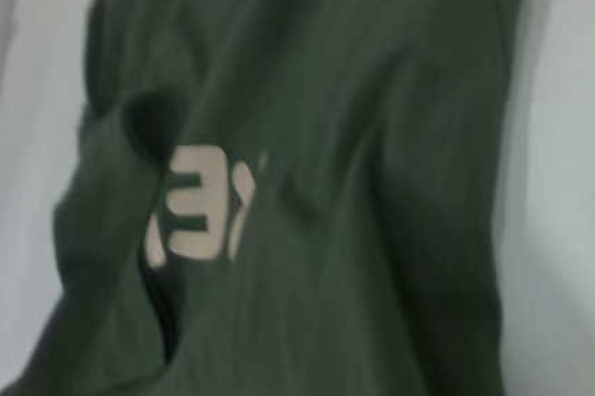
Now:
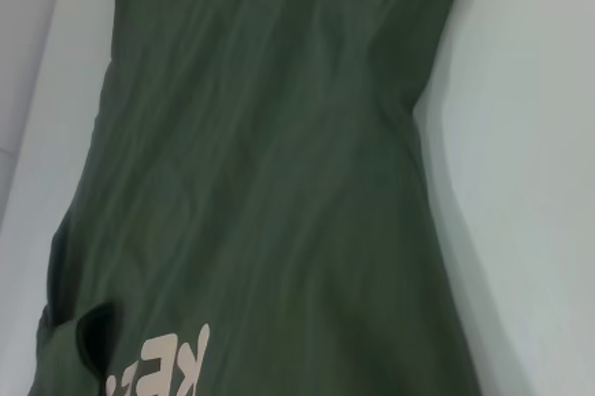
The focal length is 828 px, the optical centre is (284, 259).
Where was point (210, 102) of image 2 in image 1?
out of view
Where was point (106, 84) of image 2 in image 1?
out of view
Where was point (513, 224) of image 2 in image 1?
out of view
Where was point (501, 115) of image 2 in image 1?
out of view
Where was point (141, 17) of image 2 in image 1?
out of view
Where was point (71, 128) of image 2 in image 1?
out of view
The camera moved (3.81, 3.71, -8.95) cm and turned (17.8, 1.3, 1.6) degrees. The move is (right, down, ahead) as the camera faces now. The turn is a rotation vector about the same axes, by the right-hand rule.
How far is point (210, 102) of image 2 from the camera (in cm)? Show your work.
In image 1: out of view, so can't triangulate
Estimated depth ≈ 52.0 cm
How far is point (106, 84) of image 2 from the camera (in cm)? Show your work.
In image 1: out of view, so can't triangulate
Estimated depth ≈ 77.8 cm
